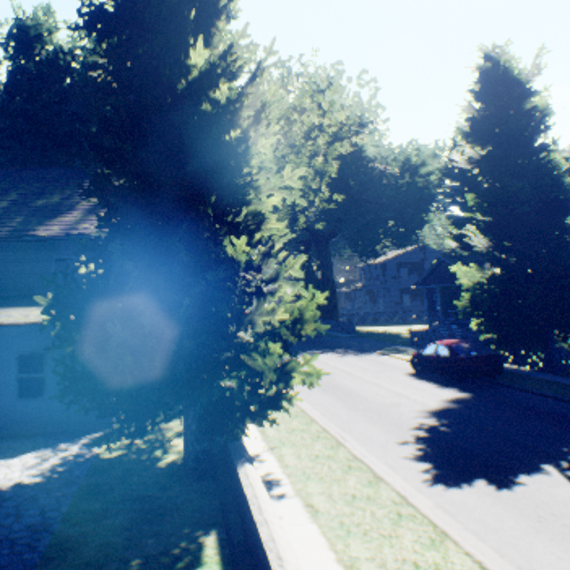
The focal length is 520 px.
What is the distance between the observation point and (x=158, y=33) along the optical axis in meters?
11.5

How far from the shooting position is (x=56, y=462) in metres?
13.4

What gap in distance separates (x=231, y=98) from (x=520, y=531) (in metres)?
10.4

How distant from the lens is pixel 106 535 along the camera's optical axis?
30.7ft

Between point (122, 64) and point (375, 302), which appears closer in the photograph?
point (122, 64)

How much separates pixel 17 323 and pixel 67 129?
60.3ft

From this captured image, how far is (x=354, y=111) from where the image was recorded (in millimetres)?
55888

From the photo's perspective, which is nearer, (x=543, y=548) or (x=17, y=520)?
(x=543, y=548)

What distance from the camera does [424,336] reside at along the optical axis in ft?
125

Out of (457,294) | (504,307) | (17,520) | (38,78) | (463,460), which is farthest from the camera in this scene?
(457,294)

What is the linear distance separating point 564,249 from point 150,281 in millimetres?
19902

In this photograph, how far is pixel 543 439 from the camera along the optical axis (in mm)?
15372

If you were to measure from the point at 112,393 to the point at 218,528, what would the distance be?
3.88m

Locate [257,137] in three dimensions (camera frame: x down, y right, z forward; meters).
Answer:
(-4.13, -0.80, 13.95)

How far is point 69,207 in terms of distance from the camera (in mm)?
22990

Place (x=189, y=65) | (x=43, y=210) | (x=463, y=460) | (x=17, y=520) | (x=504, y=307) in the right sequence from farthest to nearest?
(x=504, y=307) → (x=43, y=210) → (x=463, y=460) → (x=189, y=65) → (x=17, y=520)

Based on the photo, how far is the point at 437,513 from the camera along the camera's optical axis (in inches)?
414

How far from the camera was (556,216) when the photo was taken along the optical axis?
1013 inches

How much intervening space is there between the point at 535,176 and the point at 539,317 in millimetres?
6329

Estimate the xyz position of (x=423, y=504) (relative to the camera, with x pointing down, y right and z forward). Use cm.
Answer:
(399, 247, 1095)

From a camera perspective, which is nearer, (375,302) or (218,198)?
(218,198)

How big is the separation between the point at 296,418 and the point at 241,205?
7.88 metres

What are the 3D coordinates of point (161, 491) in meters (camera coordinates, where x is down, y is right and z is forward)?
(4.27, -2.69, 11.46)
